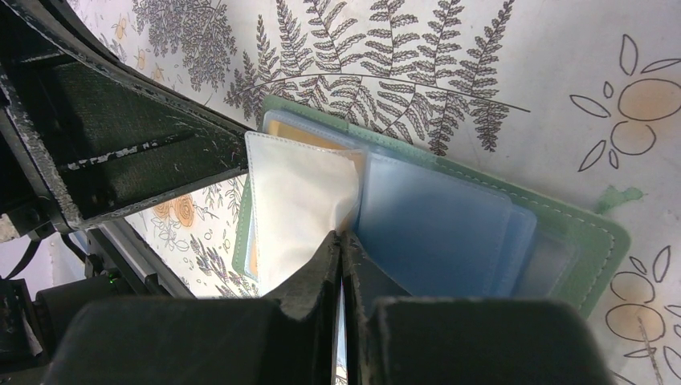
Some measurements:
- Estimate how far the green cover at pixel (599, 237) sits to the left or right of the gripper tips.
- right: 7.4 centimetres
